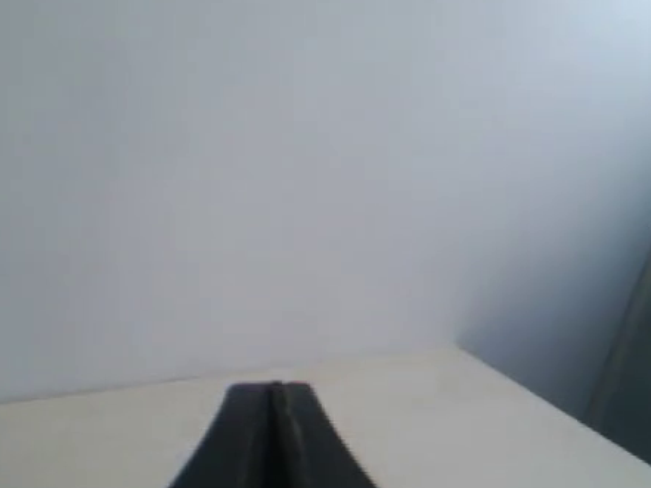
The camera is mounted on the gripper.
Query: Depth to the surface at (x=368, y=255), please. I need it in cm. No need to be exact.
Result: 83 cm, roughly.
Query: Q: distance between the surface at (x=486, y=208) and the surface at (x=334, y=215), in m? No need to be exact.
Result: Straight line: 0.23 m.
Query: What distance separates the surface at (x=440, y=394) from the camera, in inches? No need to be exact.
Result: The camera is 33 in from the surface at (x=440, y=394).
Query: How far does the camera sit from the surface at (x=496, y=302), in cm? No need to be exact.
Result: Its depth is about 100 cm.
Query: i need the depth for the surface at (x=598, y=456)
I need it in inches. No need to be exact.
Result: The depth is 31 in.
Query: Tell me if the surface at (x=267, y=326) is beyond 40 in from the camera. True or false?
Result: false
